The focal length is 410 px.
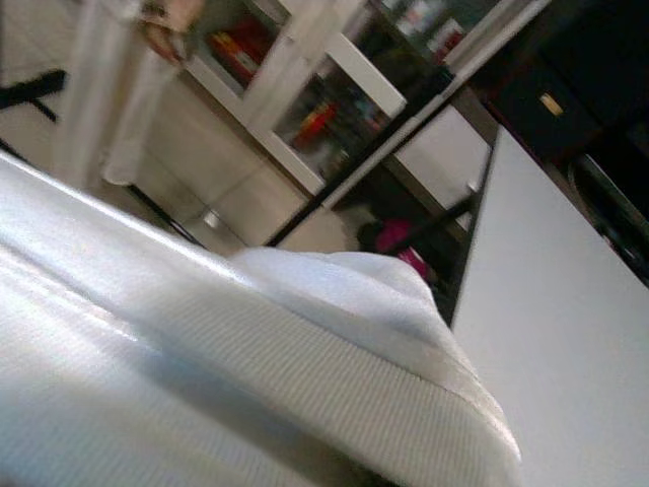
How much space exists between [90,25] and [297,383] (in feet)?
2.030

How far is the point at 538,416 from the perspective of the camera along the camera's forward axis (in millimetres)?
324

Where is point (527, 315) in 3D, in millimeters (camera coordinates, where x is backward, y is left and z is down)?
(-401, -204, 74)

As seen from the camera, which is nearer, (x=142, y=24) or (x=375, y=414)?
(x=375, y=414)

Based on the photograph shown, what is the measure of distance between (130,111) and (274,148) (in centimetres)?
67.4

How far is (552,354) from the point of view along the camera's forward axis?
15.31 inches

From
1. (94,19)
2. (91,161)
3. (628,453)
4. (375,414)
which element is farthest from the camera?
(91,161)

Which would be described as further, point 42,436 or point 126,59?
point 126,59

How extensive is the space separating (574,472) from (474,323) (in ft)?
0.442

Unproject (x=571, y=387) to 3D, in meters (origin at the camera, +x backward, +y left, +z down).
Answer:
(-0.380, -0.235, 0.138)

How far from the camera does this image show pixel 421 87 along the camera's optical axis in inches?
21.88

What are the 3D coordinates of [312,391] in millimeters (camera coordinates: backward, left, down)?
(-87, 2, 32)

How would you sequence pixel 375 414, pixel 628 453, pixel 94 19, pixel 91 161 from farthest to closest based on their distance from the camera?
pixel 91 161, pixel 94 19, pixel 628 453, pixel 375 414

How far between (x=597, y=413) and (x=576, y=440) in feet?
0.227

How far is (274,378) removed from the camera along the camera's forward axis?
86 mm

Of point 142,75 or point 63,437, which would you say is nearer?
point 63,437

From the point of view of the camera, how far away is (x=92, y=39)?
0.547 metres

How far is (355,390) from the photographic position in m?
0.088

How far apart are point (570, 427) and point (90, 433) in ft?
1.263

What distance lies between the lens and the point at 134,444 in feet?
0.287

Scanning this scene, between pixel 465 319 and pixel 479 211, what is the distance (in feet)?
0.565

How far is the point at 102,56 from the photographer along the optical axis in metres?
0.563

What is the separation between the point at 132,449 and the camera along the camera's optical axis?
87 millimetres
